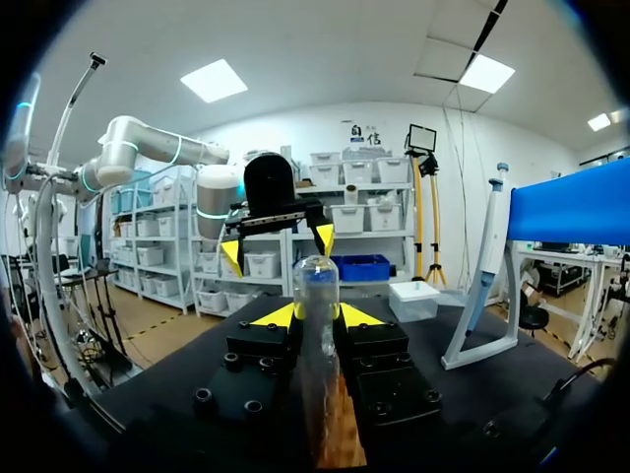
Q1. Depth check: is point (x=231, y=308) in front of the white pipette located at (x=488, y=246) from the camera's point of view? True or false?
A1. False.

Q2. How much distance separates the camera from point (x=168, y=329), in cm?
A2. 157 centimeters.

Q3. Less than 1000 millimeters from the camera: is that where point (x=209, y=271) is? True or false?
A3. False.

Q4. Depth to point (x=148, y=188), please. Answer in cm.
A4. 259 centimeters.

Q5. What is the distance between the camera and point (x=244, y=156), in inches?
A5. 77 inches.

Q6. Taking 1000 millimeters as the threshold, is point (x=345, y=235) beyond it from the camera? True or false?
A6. True.

